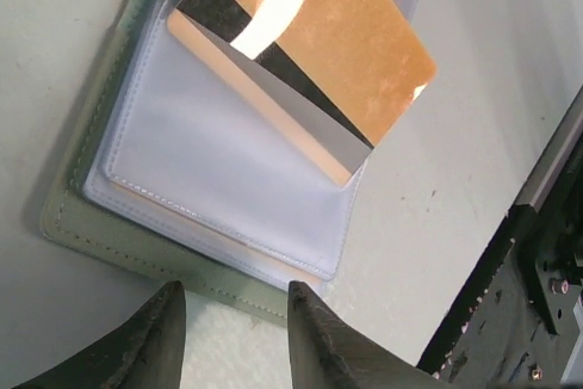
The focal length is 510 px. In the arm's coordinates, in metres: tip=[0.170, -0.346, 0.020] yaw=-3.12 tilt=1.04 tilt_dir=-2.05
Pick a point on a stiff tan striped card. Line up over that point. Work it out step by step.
Stiff tan striped card: pixel (295, 26)
Where the gripper would land: (211, 288)
Gap right in the picture ≈ 0.016 m
Gap up in the picture ≈ 0.078 m
Picture right, in the arm's axes = (cos(yaw), sin(yaw)) = (cos(-3.12), sin(-3.12)) = (-1.000, -0.022)
Picture up, in the arm's axes = (-sin(yaw), cos(yaw)) = (0.022, -1.000)
Move = gap right × picture right + gap up × picture up = 0.016 × (-1.000, -0.022) + 0.078 × (0.022, -1.000) = (-0.014, -0.078) m
Target = tip + move = (0.170, -0.346) + (-0.014, -0.078) = (0.156, -0.424) m
Length of the move = √((-0.014)² + (-0.078)²) = 0.079 m
Lined up to begin with (within 0.02 m)? 0.079 ≥ 0.02, so no
